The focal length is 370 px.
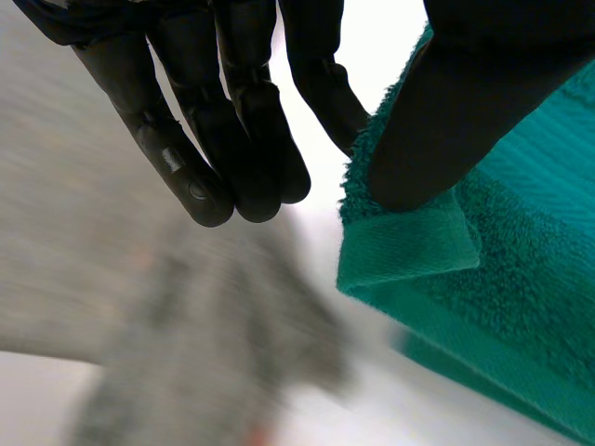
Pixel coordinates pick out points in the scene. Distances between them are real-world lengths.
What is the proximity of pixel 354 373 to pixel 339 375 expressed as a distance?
0.011 meters

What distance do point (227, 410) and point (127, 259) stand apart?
0.399 meters

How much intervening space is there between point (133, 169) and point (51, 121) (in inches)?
4.64

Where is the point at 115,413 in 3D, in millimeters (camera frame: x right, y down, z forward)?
(-174, 179, 344)

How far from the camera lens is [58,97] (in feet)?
1.536

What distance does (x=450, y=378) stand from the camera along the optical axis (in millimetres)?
227

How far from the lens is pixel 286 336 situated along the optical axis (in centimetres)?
27.7

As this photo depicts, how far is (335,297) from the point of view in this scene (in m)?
0.295

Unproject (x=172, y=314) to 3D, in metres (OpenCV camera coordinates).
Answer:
(-0.121, 0.085, 0.349)

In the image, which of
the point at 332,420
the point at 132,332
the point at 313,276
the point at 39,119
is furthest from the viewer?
the point at 39,119

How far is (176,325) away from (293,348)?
0.409ft

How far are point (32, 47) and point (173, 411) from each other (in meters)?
0.453

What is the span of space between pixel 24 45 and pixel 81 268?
0.984ft

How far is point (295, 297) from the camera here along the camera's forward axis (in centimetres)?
28.8

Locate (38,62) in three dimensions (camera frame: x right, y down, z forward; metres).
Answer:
(-0.321, -0.202, 0.446)

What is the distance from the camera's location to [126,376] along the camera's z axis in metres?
0.367

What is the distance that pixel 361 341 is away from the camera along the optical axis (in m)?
0.266

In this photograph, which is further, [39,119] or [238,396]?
[39,119]

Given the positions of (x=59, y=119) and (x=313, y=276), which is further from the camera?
(x=59, y=119)

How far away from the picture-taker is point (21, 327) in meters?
0.516

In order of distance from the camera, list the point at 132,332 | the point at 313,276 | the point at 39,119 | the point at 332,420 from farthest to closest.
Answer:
the point at 39,119, the point at 132,332, the point at 313,276, the point at 332,420

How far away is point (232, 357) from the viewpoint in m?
0.276
